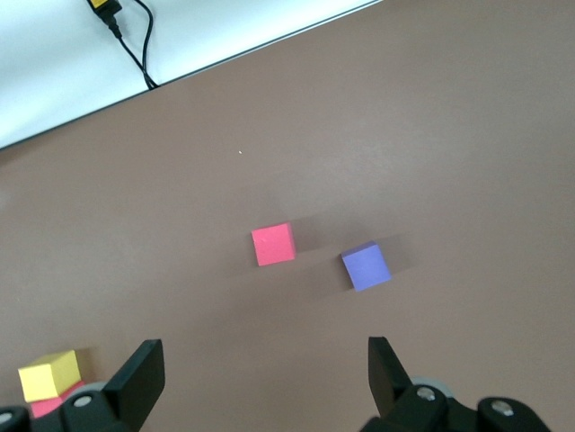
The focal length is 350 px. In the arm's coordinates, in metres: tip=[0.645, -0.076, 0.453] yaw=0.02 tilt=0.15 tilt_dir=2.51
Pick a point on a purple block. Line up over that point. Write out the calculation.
Purple block: pixel (364, 261)
Where the gripper would land: (311, 244)
Gap right in the image: about 0.086 m
Gap up in the image: about -0.021 m
Image right, in the arm's axes = (cos(yaw), sin(yaw)) = (cos(0.02), sin(0.02)) = (1.000, 0.020)
Image up, in the arm's axes = (-sin(yaw), cos(yaw)) = (-0.020, 1.000)
Move = gap right * image right + gap up * image up = 0.086 * (1.000, 0.020) + (-0.021) * (-0.020, 1.000) = (0.086, -0.019) m
Goal = tip + move = (0.645, -0.076) + (0.086, -0.019) = (0.731, -0.095) m
Distance to move = sqrt(0.086^2 + (-0.019)^2) = 0.088 m
Lined up before the move (within 0.02 m)? 0.088 >= 0.02, so no
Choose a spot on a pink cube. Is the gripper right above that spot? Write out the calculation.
Pink cube: pixel (274, 245)
Where the gripper would land: (311, 244)
Gap right in the image: about -0.058 m
Gap up in the image: about 0.004 m
Image right, in the arm's axes = (cos(yaw), sin(yaw)) = (cos(0.02), sin(0.02)) = (1.000, 0.020)
Image up, in the arm's axes = (-sin(yaw), cos(yaw)) = (-0.020, 1.000)
Move = gap right * image right + gap up * image up = -0.058 * (1.000, 0.020) + 0.004 * (-0.020, 1.000) = (-0.058, 0.003) m
Goal = tip + move = (0.645, -0.076) + (-0.058, 0.003) = (0.587, -0.073) m
Distance to move = sqrt((-0.058)^2 + 0.003^2) = 0.058 m
Lined up (within 0.02 m)? 0.058 >= 0.02, so no
